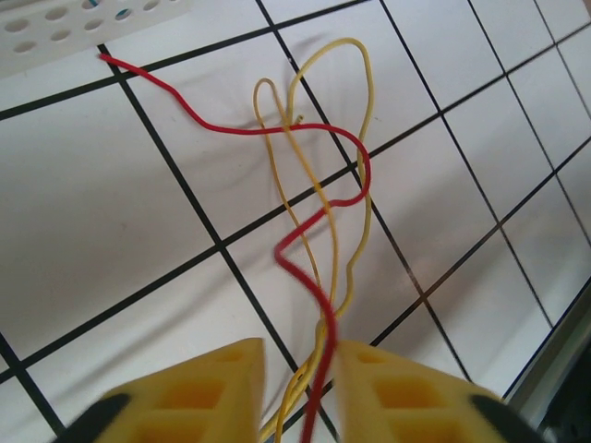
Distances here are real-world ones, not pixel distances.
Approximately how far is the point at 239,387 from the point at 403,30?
28.9 centimetres

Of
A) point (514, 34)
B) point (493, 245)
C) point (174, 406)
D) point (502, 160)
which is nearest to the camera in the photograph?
point (174, 406)

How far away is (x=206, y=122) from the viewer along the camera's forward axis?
0.200m

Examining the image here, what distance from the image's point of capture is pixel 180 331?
178mm

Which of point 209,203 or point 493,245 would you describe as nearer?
point 209,203

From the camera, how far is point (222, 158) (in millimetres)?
201

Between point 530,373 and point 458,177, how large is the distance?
0.160 meters

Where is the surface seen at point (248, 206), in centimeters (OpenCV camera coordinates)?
(-2.5, -1.0, 20.3)

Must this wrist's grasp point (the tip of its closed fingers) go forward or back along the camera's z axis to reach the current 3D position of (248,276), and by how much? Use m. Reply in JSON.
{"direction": "forward", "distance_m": 0.103}

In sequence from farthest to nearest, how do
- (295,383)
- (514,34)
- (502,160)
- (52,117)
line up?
(514,34)
(502,160)
(295,383)
(52,117)

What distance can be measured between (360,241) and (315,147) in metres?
0.065

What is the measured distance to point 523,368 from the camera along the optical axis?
10.82 inches

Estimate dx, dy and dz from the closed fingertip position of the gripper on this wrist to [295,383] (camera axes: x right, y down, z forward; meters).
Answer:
(-0.001, 0.053, 0.104)

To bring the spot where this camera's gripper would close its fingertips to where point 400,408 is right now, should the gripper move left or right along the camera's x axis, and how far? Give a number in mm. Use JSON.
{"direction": "right", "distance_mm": 19}

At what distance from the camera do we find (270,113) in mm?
217

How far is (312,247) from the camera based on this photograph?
0.216 metres

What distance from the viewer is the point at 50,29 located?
0.482 feet

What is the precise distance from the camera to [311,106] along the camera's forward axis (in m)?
0.230

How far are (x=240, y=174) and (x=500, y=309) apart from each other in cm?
21.9

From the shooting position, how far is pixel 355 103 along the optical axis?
0.246m

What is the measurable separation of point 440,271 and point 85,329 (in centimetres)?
21.7

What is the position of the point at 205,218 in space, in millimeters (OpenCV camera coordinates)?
(-46, -3, 192)

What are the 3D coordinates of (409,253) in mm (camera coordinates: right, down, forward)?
(78, 20, 246)

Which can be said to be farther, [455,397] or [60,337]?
[60,337]

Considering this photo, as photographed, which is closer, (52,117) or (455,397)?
(455,397)

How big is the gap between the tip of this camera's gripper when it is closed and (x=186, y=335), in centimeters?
10.3

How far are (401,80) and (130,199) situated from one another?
20.4cm
